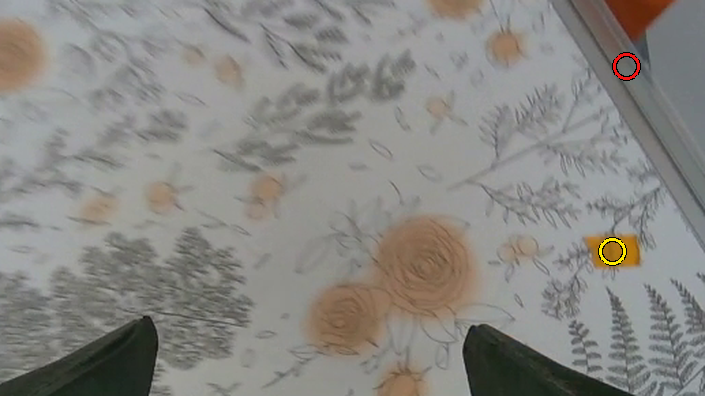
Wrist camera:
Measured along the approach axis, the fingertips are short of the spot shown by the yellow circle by 8 centimeters.
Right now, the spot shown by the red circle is 24 centimeters from the gripper tips.
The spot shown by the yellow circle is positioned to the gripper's right.
